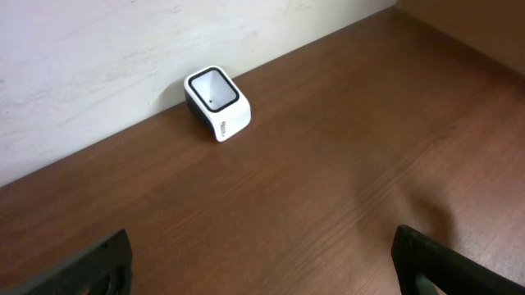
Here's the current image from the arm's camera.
left shift needed to align gripper with the scanner at [217, 103]? (yes/no)
yes
how much further does the gripper need to advance to be level with the scanner at [217, 103]
Round it.
42 cm
